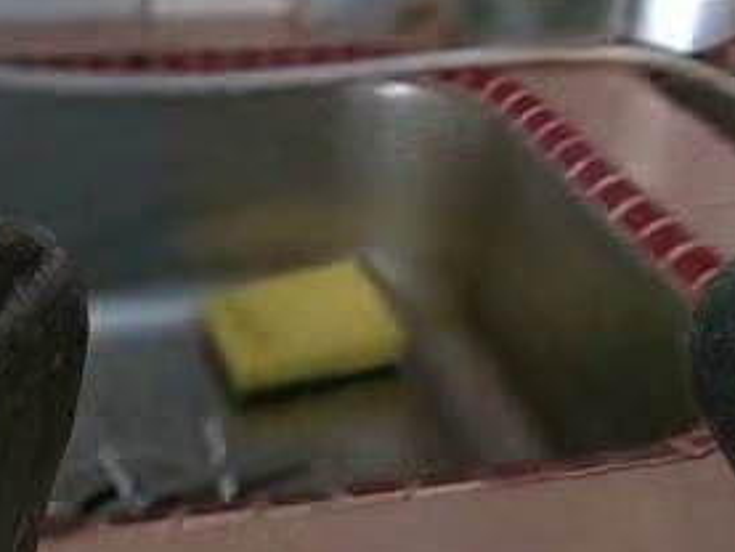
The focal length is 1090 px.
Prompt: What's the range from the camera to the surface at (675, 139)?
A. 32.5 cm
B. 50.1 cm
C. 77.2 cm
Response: B

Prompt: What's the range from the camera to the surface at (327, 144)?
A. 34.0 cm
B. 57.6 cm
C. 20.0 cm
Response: B

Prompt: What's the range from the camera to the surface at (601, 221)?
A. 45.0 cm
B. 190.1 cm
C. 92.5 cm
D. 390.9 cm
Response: A

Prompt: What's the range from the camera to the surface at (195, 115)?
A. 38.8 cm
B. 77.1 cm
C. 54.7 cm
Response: C

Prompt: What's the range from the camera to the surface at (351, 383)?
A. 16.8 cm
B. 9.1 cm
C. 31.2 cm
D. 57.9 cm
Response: D

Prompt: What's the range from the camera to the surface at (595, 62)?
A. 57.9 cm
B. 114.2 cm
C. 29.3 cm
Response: A

